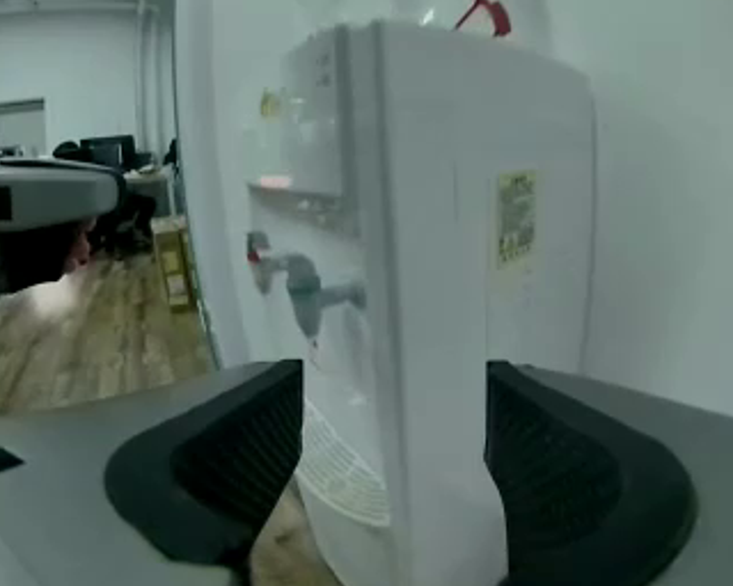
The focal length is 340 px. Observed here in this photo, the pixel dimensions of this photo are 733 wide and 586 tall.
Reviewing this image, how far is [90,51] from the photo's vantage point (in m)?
2.730

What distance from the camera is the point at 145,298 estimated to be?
6.659 feet

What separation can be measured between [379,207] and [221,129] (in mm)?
743

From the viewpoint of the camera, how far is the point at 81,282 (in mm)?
2322

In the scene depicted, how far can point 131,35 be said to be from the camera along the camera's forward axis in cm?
290.5

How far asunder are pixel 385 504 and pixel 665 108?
0.451m

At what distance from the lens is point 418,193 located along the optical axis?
182 millimetres

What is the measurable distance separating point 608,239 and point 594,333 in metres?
0.116

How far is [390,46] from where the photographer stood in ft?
0.476

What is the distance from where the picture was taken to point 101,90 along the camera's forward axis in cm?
297.8

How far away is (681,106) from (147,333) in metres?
2.000

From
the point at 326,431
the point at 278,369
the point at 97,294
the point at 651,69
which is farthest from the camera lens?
the point at 97,294

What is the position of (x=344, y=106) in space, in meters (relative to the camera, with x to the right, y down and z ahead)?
(-0.013, -0.099, 0.167)

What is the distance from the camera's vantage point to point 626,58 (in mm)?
233

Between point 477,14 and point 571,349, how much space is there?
35.9 centimetres

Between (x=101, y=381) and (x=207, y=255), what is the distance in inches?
35.97

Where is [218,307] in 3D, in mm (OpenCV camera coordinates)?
(-377, 48, 880)

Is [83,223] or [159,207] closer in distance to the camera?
[83,223]

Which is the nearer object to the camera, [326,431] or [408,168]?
[408,168]

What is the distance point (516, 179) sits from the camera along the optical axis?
0.740 feet

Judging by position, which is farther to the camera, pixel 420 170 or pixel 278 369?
pixel 420 170

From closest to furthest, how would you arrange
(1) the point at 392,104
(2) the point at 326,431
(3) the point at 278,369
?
(3) the point at 278,369
(1) the point at 392,104
(2) the point at 326,431

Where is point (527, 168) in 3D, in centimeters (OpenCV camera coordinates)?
(12.1, -8.9, 23.1)
